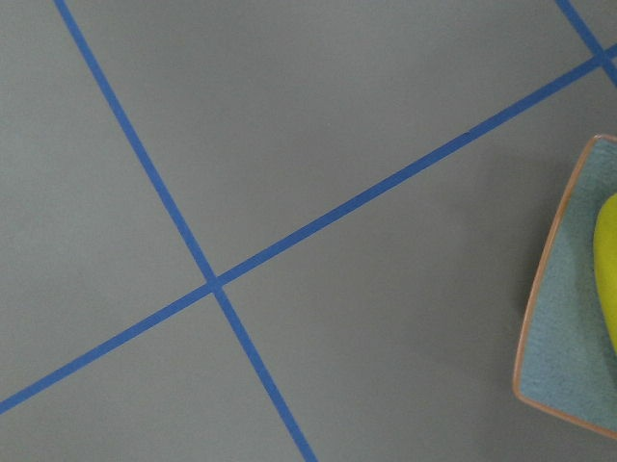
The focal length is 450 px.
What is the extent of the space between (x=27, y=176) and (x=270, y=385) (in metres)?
0.306

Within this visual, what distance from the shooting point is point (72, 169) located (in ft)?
1.402

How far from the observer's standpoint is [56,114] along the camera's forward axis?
432 millimetres

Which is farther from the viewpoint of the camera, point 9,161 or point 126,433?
point 9,161

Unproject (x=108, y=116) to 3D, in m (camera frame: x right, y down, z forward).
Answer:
(-0.191, -0.111, 0.427)

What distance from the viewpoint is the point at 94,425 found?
41.1cm

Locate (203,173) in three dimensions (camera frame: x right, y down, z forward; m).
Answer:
(-0.097, -0.055, 0.415)

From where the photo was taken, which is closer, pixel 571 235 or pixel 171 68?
pixel 571 235

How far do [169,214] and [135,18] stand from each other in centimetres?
19.4

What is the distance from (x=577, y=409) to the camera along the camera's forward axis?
31.7 cm

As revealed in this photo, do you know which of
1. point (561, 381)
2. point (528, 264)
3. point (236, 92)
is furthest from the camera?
point (236, 92)

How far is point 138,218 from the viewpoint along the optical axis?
0.418m

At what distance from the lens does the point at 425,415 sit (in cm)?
38.5

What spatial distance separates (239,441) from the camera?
39.8 centimetres

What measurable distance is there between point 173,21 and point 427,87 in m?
0.248

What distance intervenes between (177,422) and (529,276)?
1.103 ft

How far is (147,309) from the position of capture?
0.412 m

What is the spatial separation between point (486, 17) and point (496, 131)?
0.104m

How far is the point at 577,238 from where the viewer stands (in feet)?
1.067

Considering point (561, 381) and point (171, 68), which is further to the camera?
point (171, 68)

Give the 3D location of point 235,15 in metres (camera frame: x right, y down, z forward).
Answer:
(-0.069, -0.205, 0.422)

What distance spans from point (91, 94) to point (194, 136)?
11.2cm

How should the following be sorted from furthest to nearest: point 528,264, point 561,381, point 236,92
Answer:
1. point 236,92
2. point 528,264
3. point 561,381
